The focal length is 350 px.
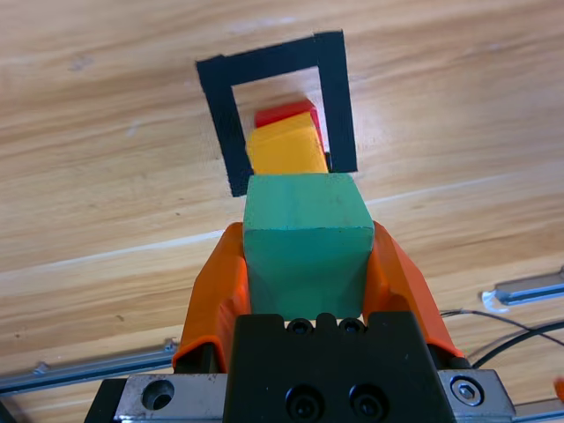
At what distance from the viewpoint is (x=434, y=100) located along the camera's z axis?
255 mm

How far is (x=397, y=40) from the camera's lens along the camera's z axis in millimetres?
237

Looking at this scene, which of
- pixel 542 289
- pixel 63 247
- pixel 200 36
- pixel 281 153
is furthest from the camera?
pixel 542 289

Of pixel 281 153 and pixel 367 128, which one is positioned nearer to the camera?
pixel 281 153

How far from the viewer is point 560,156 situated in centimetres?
27.8

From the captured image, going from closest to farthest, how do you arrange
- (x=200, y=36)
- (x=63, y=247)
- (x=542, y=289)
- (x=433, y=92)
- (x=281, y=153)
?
(x=281, y=153) → (x=200, y=36) → (x=433, y=92) → (x=63, y=247) → (x=542, y=289)

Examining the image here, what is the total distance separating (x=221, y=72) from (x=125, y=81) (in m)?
0.068

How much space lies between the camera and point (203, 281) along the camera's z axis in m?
0.105

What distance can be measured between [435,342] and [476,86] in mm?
234

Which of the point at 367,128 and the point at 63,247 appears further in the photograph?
the point at 63,247

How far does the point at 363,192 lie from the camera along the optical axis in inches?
11.20

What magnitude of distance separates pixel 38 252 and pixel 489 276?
409 millimetres

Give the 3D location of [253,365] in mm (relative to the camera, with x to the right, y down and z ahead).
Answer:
(-6, 30, 69)

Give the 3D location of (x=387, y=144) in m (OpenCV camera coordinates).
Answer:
(0.082, -0.054, 0.268)

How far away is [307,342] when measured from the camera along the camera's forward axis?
0.074 m

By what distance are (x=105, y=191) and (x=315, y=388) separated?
0.261 m

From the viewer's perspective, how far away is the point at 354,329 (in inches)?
3.22

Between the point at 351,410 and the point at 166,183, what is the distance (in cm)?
24.4

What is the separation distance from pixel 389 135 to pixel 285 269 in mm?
187

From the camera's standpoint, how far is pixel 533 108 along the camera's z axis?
260 millimetres

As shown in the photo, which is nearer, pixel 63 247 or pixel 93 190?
pixel 93 190

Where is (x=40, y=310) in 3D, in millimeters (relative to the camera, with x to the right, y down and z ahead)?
(-226, 91, 322)

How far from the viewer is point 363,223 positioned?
4.33 inches
